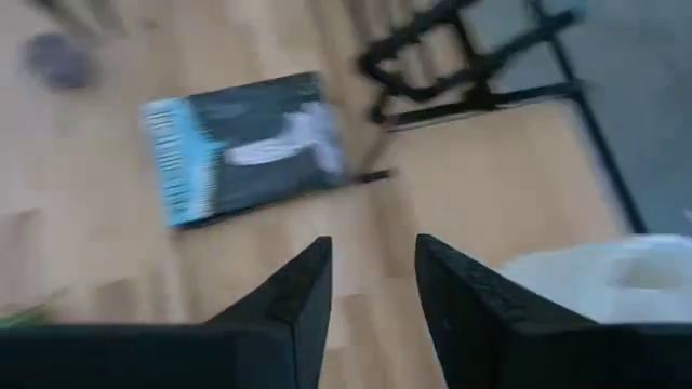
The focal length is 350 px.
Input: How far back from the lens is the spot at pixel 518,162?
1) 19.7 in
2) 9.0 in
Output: 1
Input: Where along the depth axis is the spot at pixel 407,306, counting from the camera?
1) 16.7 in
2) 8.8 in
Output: 1
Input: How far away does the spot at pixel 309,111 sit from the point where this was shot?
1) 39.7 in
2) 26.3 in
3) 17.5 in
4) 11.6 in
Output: 3
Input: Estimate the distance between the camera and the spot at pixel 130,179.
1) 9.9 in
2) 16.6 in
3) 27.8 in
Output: 2
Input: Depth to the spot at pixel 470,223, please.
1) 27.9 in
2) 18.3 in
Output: 2
